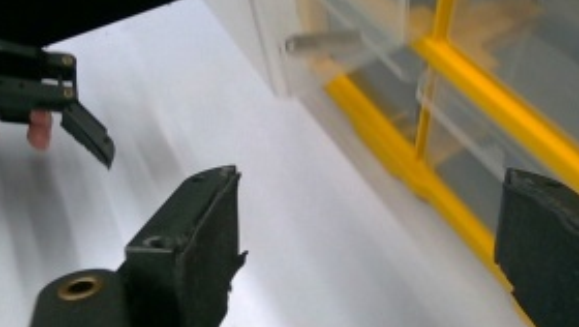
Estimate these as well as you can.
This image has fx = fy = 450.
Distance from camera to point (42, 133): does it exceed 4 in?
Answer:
Yes.
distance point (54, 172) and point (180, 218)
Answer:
Looks like 12.8 in.
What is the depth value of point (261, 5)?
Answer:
About 6.9 in.
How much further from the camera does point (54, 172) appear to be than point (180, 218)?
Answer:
The gap is 11.1 in.
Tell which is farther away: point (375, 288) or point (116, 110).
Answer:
point (116, 110)
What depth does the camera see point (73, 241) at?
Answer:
That's 12.6 in.
